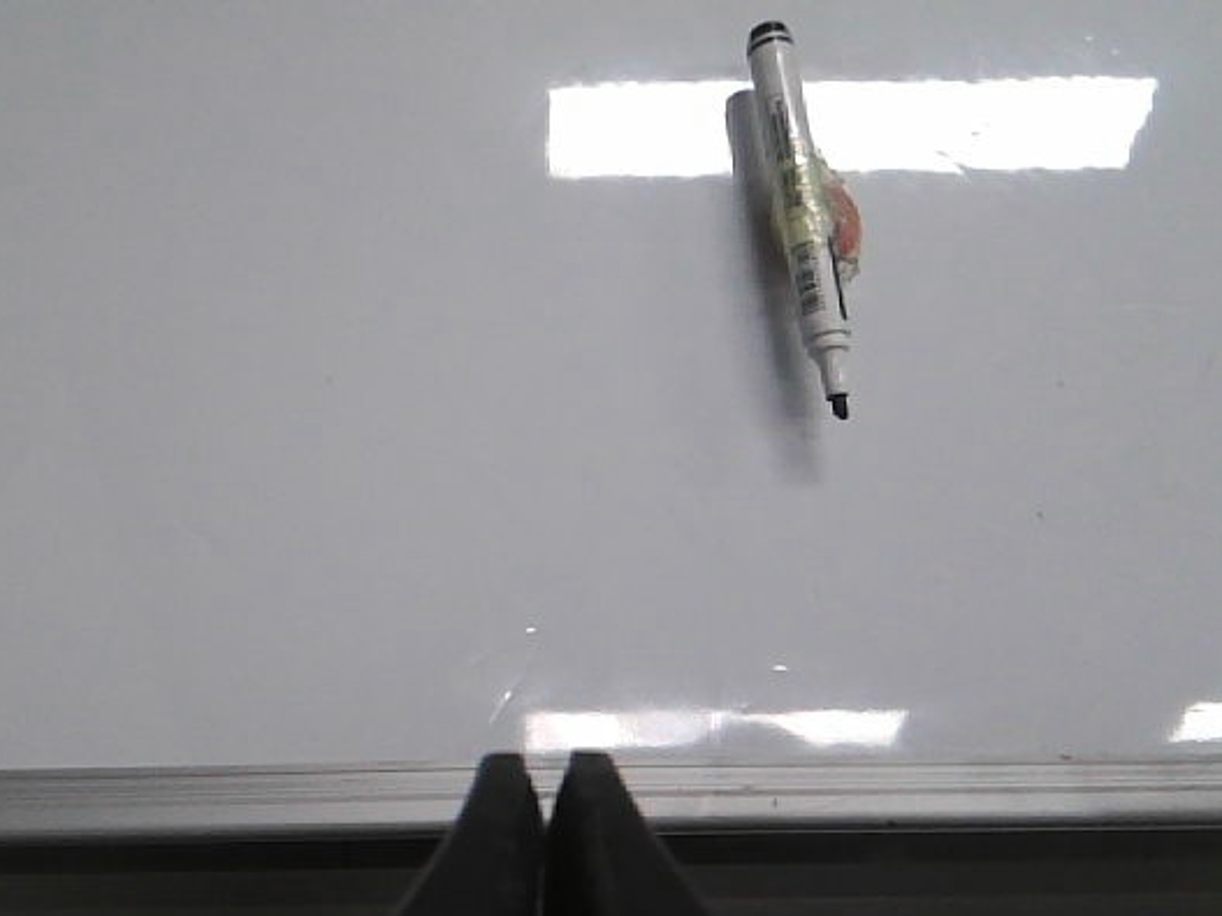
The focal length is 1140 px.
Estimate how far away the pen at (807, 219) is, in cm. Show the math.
True size ≈ 1.8 cm
Edges: (774, 225), (834, 215)
Size in the image = √((834 − 774)² + (225 − 215)²) = 61 px
Distance from the camera = focal length × true size / size in the image = 1140 × 1.8 / 61 = 33.6 cm
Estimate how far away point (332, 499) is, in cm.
34.9
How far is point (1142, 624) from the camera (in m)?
0.355
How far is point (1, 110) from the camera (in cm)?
37.7
